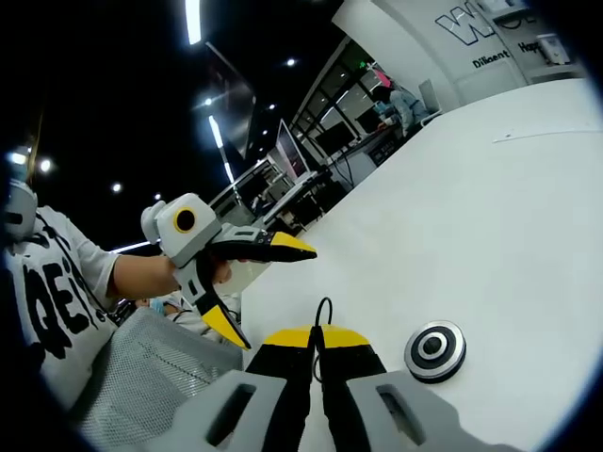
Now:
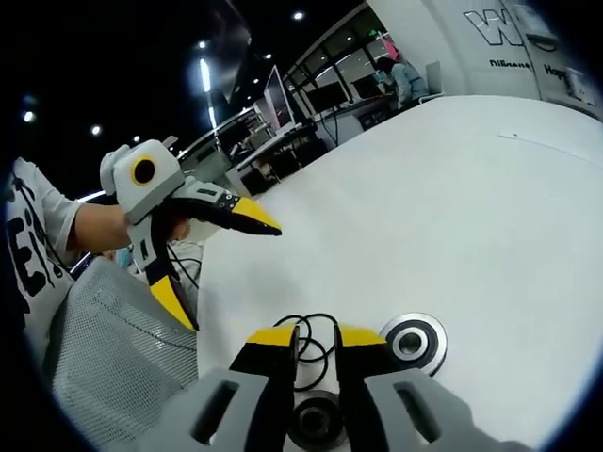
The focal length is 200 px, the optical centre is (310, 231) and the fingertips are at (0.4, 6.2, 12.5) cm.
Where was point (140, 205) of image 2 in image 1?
[185, 251]
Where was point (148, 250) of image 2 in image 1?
[196, 288]
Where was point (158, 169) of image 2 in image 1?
[198, 218]
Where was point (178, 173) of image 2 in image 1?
[216, 221]
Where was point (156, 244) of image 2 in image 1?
[204, 282]
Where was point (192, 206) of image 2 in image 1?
[233, 247]
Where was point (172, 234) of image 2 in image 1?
[215, 276]
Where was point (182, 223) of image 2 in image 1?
[223, 267]
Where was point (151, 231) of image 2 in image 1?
[197, 272]
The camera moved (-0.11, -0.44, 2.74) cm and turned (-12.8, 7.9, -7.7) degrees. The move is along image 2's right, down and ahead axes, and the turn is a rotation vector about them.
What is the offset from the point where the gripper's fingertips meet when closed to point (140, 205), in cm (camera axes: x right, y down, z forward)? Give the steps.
Same point in image 1: (185, 251)
Lens distortion: too large to triangulate
Estimated depth ≈ 13.8 cm
Right of the camera ≈ -16.3 cm
Down from the camera ≈ -2.5 cm
Offset = (right, down, depth) - fingertips = (-16.3, -2.5, 13.8) - (0.4, 6.2, 12.5) = (-16.7, -8.7, 1.3) cm
Between the fingers? no
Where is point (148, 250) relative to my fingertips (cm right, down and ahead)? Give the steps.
Same point in image 1: (196, 288)
Lens distortion: too large to triangulate
Estimated depth ≈ 13.1 cm
Right of the camera ≈ -14.2 cm
Down from the camera ≈ 1.7 cm
Offset = (right, down, depth) - fingertips = (-14.2, 1.7, 13.1) - (0.4, 6.2, 12.5) = (-14.6, -4.5, 0.6) cm
Between the fingers? no
